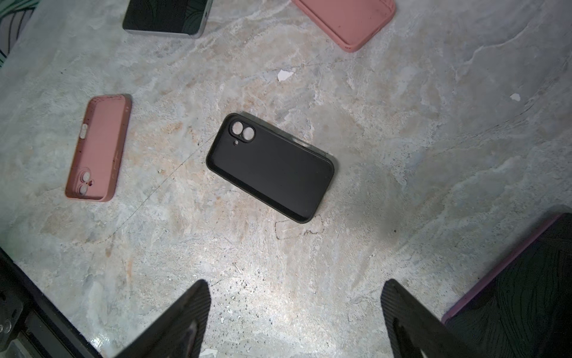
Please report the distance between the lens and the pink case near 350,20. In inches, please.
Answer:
9.9 in
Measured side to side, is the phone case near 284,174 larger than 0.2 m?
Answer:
no
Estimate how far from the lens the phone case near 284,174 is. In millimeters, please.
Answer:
236 mm
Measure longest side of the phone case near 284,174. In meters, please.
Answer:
0.153 m
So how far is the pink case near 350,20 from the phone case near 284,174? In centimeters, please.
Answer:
19.7 cm
